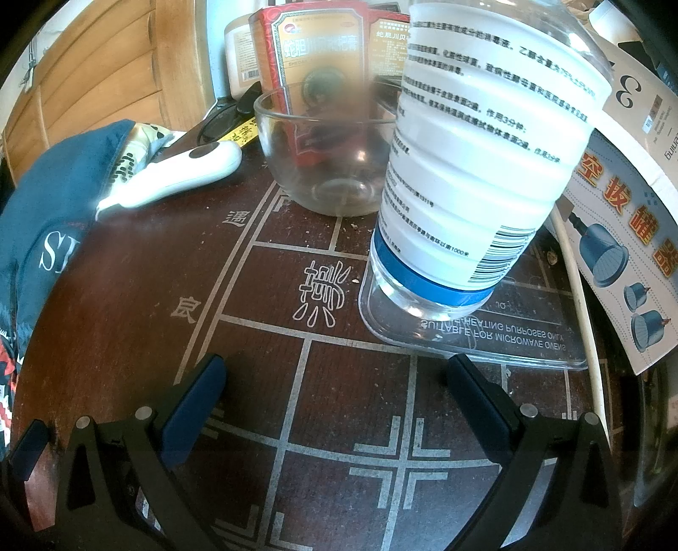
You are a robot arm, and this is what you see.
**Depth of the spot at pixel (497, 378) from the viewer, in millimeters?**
112

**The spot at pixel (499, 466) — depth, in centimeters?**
8.5

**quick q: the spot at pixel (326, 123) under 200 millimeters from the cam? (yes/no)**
Yes.

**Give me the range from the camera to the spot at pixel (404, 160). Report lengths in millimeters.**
78

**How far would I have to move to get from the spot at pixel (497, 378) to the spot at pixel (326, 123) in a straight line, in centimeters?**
15.1

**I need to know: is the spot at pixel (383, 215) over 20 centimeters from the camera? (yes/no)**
No.

